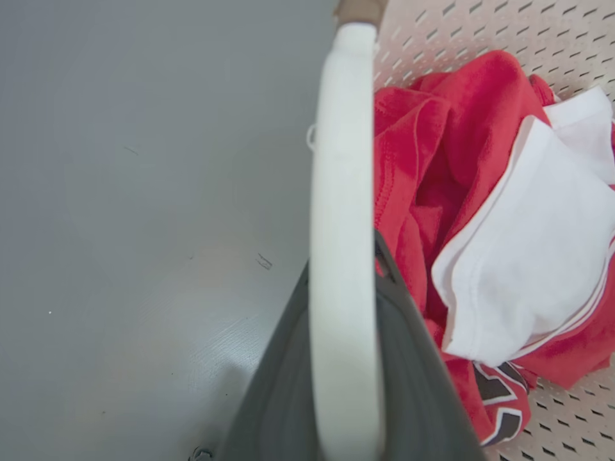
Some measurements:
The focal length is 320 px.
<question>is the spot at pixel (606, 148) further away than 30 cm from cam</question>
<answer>no</answer>
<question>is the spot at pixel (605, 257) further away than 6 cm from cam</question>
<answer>yes</answer>
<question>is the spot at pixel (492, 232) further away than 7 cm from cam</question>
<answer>yes</answer>
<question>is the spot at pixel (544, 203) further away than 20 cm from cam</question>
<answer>no</answer>
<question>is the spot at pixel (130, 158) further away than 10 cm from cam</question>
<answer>yes</answer>
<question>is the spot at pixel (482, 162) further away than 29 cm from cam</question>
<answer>no</answer>
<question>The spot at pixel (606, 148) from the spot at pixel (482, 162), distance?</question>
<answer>about 12.9 cm</answer>
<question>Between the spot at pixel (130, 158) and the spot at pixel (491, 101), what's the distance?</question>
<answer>about 23.3 cm</answer>
